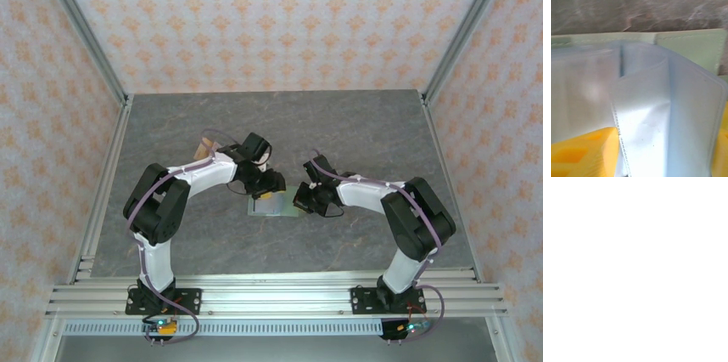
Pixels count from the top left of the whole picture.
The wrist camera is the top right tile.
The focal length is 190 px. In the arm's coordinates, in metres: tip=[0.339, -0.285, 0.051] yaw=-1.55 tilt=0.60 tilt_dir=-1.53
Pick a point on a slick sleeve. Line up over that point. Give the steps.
Slick sleeve: pixel (667, 94)
Spot straight below the gripper: (649, 121)
Offset right in the image ≈ 0.011 m
Offset up in the image ≈ 0.013 m
Image right, in the arm's axes = (cos(yaw), sin(yaw)) = (cos(-1.55), sin(-1.55)) = (0.021, -1.000)
Image up, in the arm's axes = (-sin(yaw), cos(yaw)) = (1.000, 0.021)
Move = offset right × image right + offset up × image up = 0.011 × (0.021, -1.000) + 0.013 × (1.000, 0.021) = (0.013, -0.011) m
Goal = tip + move = (0.339, -0.285) + (0.013, -0.011) = (0.352, -0.296) m
Distance to move = √(0.013² + (-0.011)²) = 0.017 m
Already lined up (within 0.02 m)? 0.017 < 0.02, so yes
